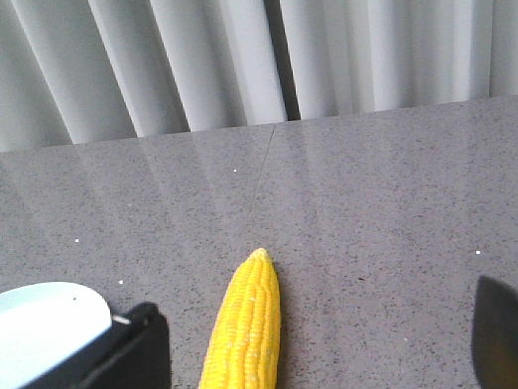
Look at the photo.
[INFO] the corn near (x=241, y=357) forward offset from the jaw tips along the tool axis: 16.0 cm
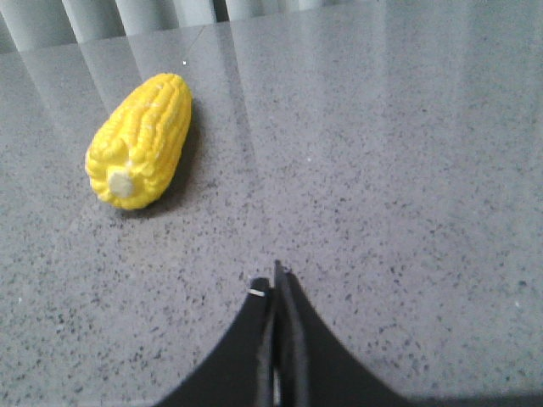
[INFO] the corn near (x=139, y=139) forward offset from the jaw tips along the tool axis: 13.4 cm
